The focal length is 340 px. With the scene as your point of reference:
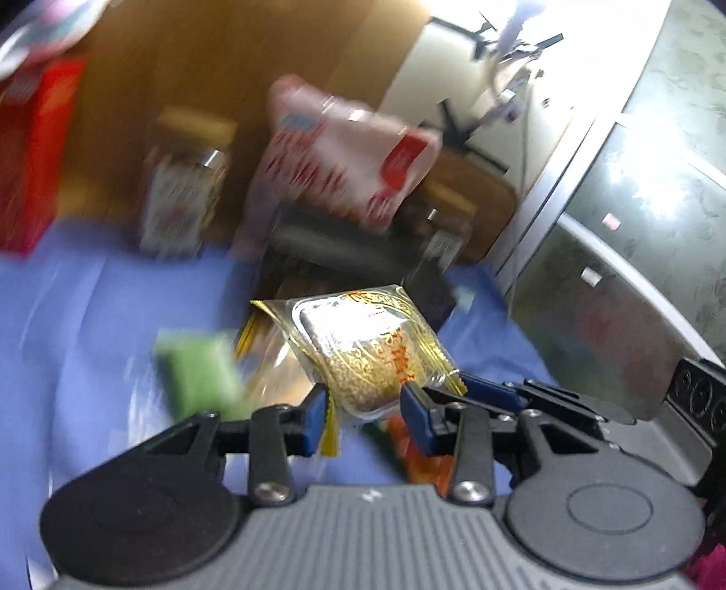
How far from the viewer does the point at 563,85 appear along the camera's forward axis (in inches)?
19.41

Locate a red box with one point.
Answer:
(32,159)

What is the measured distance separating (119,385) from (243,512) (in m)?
0.205

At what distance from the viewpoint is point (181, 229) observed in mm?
309

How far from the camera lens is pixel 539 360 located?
0.555 m

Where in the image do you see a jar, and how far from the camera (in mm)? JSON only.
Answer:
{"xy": [182, 191], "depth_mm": 282}

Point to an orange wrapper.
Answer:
[419,457]

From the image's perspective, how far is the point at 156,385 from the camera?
207mm

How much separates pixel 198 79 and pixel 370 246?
29.5cm

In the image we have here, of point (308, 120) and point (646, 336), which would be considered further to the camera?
point (646, 336)

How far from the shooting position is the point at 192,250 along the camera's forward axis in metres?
0.334

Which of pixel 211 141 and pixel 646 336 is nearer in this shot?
pixel 211 141

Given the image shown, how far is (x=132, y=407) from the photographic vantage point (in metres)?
0.183

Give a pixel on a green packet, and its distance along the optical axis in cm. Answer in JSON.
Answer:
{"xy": [200, 372], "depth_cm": 21.3}

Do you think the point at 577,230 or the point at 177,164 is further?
the point at 577,230

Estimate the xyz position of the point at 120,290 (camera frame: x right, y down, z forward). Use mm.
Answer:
(-237, -21, 254)

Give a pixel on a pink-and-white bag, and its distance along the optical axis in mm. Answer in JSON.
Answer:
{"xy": [345, 159], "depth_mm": 374}

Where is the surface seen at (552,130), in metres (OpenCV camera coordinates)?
(0.384, -0.386, 0.568)

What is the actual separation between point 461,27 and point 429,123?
0.172m

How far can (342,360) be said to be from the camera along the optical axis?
14.4 cm

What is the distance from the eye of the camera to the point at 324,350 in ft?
0.480

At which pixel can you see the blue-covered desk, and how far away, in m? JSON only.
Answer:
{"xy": [91, 318], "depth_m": 0.210}

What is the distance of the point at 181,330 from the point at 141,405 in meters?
0.089
